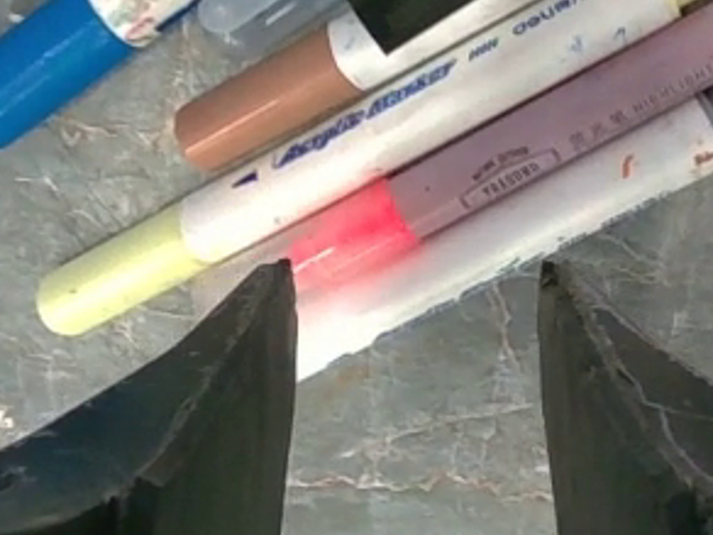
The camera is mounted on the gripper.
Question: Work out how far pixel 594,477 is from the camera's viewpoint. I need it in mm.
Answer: 96 mm

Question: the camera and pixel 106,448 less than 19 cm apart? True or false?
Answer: true

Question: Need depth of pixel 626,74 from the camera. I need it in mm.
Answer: 157 mm

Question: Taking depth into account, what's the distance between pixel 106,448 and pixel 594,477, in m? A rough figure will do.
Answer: 0.04 m

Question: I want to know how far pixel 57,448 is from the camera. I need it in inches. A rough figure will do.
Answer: 3 in

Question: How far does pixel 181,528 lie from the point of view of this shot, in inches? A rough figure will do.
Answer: 3 in

